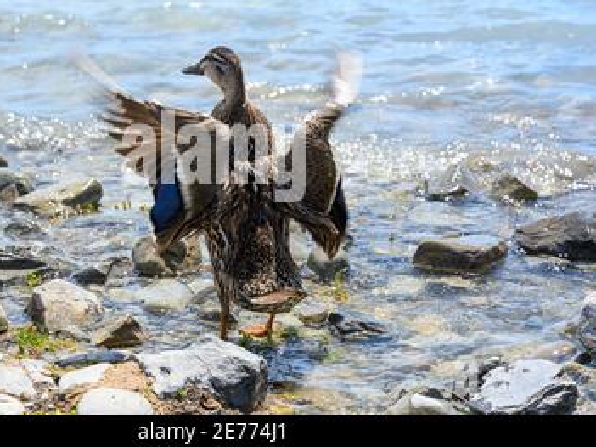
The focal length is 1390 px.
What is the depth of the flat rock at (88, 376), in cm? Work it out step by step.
Edges: (58, 380), (111, 367)
Actual span ≈ 22.1 cm
Span in pixels = √((111 − 58)² + (380 − 367)²) = 55 px
Distance = focal length × actual span / span in pixels = 1390 × 22.1 / 55 = 558.5 cm
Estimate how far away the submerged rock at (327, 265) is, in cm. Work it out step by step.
Edges: (306, 264), (348, 264)
Actual span ≈ 22.4 cm
Span in pixels = 348 − 306 = 42 px
Distance = focal length × actual span / span in pixels = 1390 × 22.4 / 42 = 741.3 cm
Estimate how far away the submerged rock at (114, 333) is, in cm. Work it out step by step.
Edges: (89, 340), (145, 332)
Actual span ≈ 25.9 cm
Span in pixels = √((145 − 89)² + (340 − 332)²) = 57 px
Distance = focal length × actual span / span in pixels = 1390 × 25.9 / 57 = 631.6 cm
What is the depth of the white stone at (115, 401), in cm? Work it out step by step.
Edges: (76, 407), (153, 406)
Actual span ≈ 29.1 cm
Span in pixels = √((153 − 76)² + (407 − 406)²) = 77 px
Distance = focal length × actual span / span in pixels = 1390 × 29.1 / 77 = 525.3 cm
